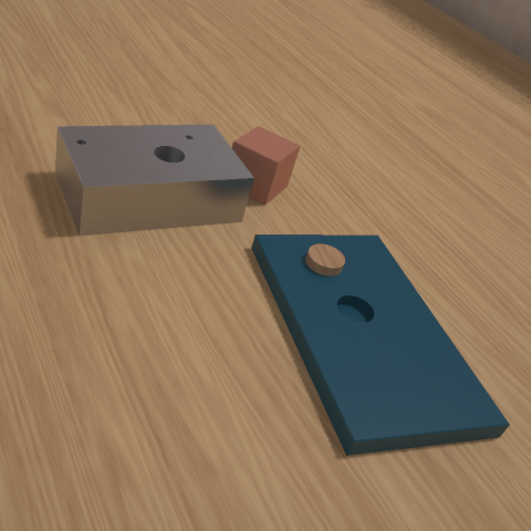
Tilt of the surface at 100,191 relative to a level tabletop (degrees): 89
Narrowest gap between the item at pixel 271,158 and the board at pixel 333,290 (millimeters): 45
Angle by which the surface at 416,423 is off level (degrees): 0
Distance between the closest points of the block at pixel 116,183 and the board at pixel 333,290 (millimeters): 26
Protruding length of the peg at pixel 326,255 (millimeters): 6
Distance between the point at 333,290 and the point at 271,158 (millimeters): 103
